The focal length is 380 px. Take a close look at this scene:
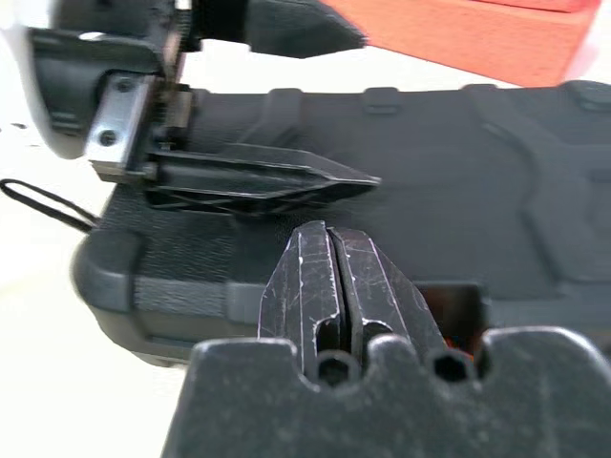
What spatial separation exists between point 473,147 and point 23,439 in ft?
0.739

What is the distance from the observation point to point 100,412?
16.4 cm

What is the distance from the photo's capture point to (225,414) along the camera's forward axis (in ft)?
0.137

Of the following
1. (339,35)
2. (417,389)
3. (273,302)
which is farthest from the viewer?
(339,35)

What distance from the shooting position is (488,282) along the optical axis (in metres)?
0.109

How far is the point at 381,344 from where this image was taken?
5.3 centimetres

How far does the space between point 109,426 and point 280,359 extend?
0.508ft

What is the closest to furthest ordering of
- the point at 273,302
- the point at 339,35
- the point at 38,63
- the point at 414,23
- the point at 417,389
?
the point at 417,389 < the point at 273,302 < the point at 38,63 < the point at 339,35 < the point at 414,23

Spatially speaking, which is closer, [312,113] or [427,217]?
[427,217]

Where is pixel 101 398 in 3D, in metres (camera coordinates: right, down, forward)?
(-0.092, 0.078, 0.168)

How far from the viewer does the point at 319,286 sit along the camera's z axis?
0.225 ft

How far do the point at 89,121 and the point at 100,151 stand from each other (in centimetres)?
1.9

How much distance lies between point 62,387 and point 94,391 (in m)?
0.016

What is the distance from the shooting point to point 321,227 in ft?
0.324

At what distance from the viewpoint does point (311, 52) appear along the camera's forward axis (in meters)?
0.159

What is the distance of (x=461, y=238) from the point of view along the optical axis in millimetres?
120

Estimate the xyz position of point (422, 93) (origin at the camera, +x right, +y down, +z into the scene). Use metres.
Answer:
(0.057, -0.064, 0.178)

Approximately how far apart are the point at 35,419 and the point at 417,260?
17.7 centimetres

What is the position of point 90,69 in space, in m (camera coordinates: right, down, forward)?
(-0.063, -0.047, 0.109)

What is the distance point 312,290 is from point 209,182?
67mm

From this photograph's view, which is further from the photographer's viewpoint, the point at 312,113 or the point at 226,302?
the point at 312,113

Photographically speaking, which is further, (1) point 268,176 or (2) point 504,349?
(1) point 268,176

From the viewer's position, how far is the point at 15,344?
0.617 feet
